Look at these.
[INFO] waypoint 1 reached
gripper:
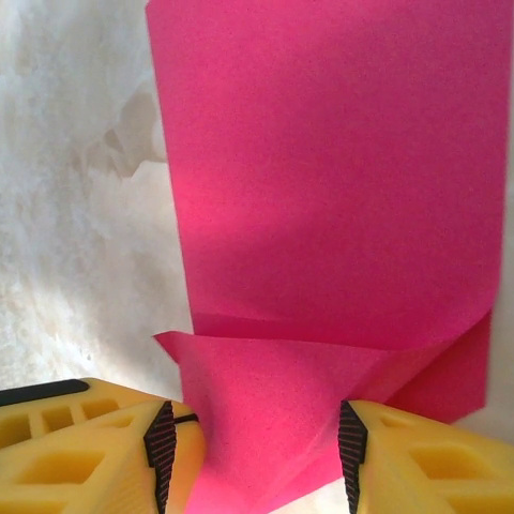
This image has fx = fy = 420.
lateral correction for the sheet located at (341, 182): Right
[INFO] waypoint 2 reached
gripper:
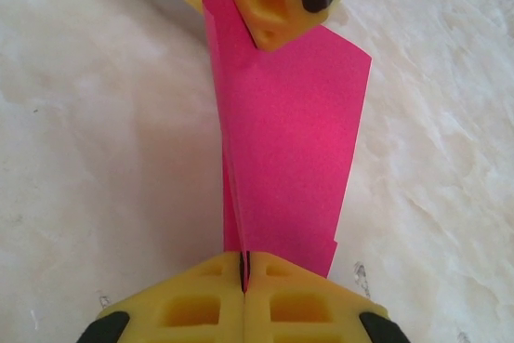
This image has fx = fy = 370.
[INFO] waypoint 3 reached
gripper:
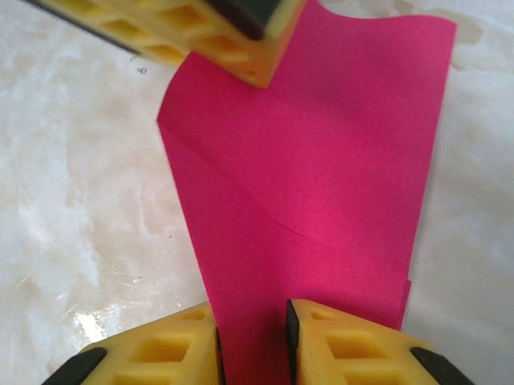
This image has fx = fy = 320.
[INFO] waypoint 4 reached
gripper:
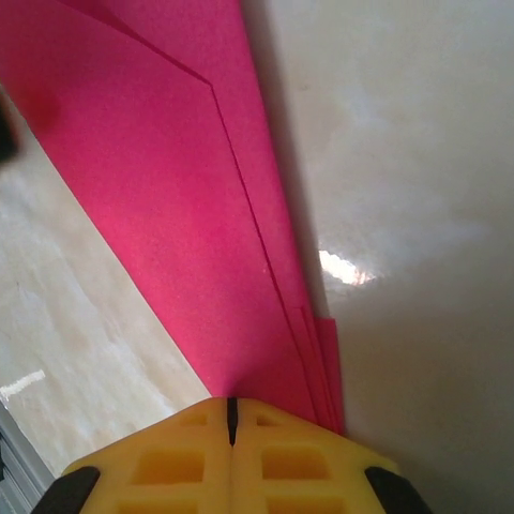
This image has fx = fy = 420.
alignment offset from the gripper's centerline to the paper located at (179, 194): Left: 0 in and up: 2 in
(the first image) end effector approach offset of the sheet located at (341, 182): 1 in
